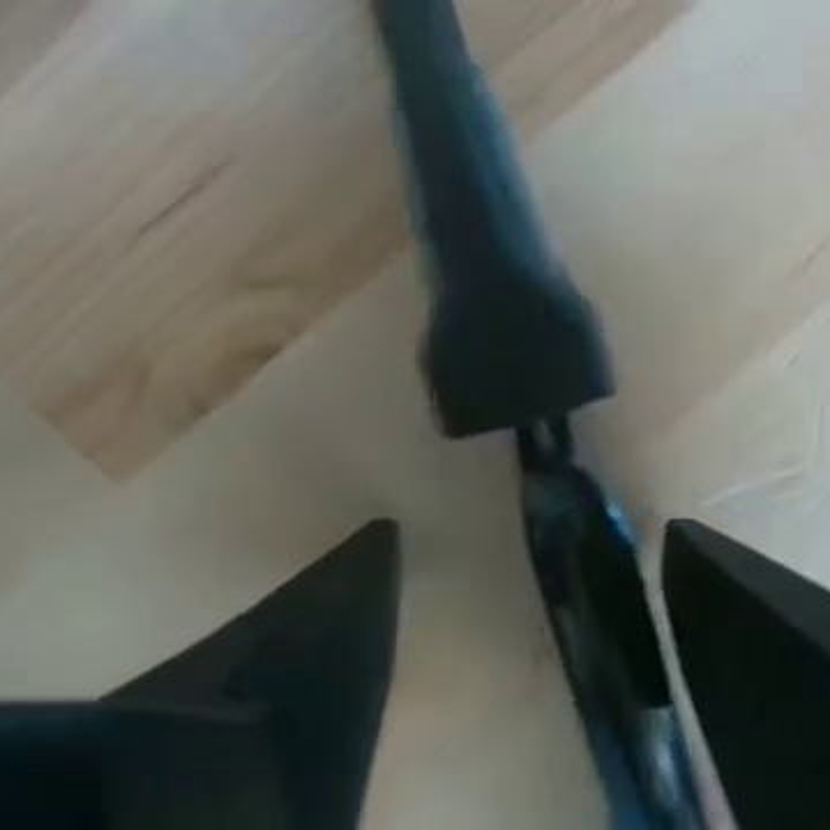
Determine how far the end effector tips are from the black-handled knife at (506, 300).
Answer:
4.1 centimeters
